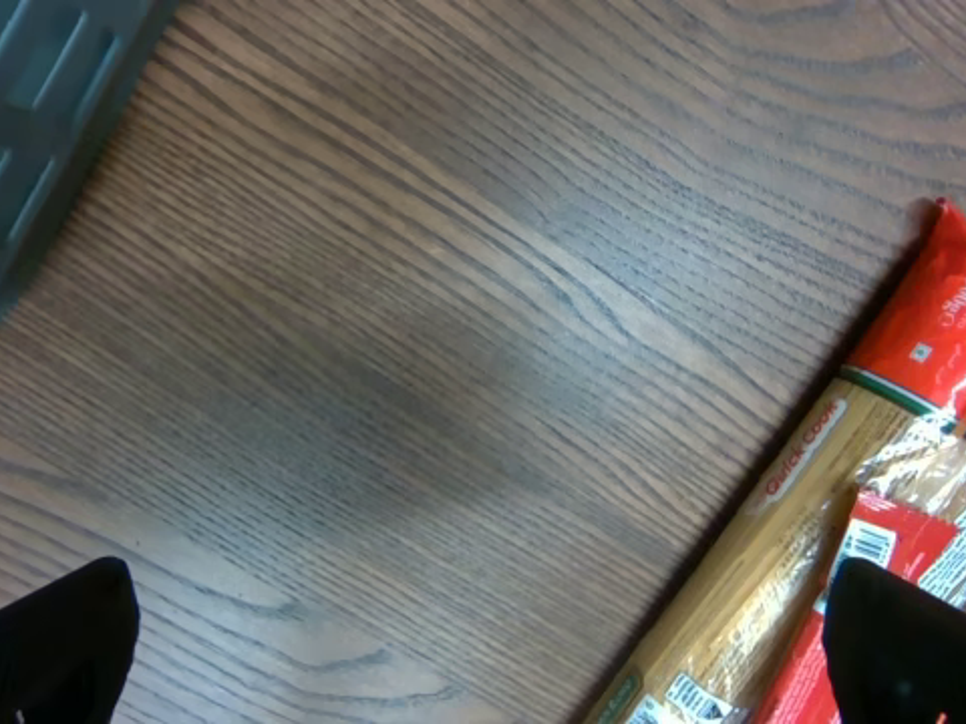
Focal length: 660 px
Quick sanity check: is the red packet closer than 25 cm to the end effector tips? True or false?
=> True.
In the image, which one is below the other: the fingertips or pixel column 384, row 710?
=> Pixel column 384, row 710.
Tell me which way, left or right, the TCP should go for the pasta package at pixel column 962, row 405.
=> Right.
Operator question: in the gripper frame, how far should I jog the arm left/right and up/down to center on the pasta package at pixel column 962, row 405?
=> 15.9 cm to the right, 3.1 cm down.
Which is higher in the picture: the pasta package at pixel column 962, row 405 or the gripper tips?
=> The pasta package at pixel column 962, row 405.
